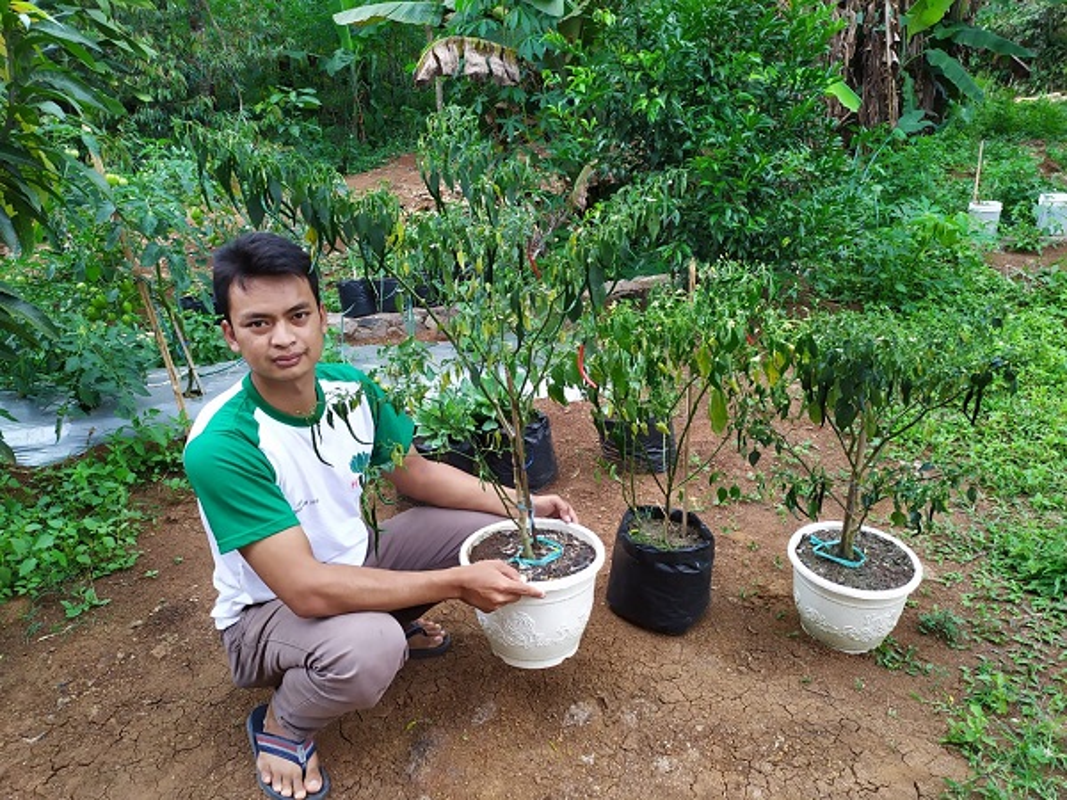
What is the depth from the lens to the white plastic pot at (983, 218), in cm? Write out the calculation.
Edge pixels: (989, 200), (989, 235)
True size across the view ≈ 31.0 cm
Size in the image = 235 − 200 = 35 px
Focal length ≈ 750 px
Distance = focal length × true size ÷ size in the image = 750 × 31.0 ÷ 35 = 664.3 cm
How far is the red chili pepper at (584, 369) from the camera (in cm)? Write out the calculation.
Edge pixels: (579, 345), (594, 389)
True size across the view ≈ 11.6 cm
Size in the image = √((594 − 579)² + (389 − 345)²) = 46 px
Distance = focal length × true size ÷ size in the image = 750 × 11.6 ÷ 46 = 189.1 cm
